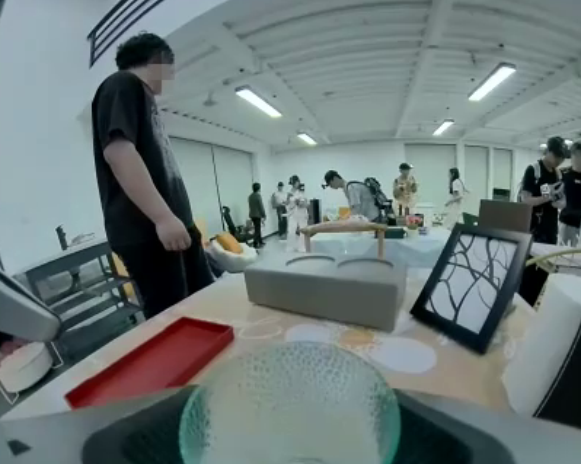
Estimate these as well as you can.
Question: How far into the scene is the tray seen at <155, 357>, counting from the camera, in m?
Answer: ~0.220 m.

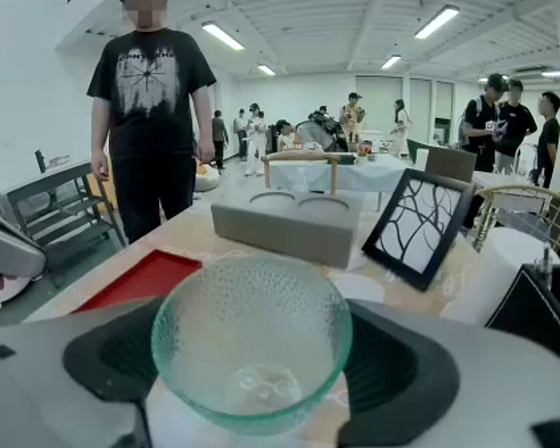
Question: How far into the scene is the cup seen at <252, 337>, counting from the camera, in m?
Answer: ~0.101 m.

